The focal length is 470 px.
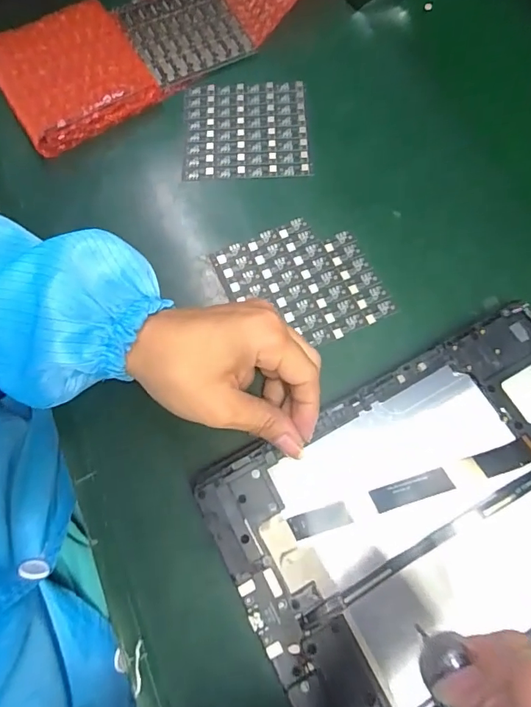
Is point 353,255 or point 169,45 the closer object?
point 353,255

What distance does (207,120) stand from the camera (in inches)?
14.21

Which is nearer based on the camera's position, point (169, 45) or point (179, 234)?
point (169, 45)

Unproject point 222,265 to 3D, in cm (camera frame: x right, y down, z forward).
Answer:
(-3.3, -6.7, 33.1)

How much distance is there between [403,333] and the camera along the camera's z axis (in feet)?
1.04

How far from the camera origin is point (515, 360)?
303 mm

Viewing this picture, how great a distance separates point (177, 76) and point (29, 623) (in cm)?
41.6

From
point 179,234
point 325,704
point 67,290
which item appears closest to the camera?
point 67,290

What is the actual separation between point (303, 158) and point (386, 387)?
7.38 inches

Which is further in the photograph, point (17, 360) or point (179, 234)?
point (179, 234)

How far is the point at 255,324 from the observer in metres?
0.24

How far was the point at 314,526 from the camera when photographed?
0.28 m

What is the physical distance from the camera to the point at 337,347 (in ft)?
1.04

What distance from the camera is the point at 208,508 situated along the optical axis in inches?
11.09

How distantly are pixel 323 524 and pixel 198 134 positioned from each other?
0.30 meters

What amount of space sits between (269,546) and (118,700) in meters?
0.23

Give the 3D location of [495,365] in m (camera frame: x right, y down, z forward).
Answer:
(0.140, 0.003, 0.301)

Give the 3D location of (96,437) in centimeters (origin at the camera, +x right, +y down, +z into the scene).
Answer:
(-11.1, 5.1, 30.5)

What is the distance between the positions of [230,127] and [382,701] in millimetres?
381

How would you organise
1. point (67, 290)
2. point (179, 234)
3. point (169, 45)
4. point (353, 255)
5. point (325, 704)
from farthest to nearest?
point (179, 234)
point (169, 45)
point (353, 255)
point (325, 704)
point (67, 290)

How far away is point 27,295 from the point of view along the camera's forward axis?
0.24 metres

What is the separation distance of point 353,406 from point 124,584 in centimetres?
17.1

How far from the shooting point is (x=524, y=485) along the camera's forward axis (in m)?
0.28
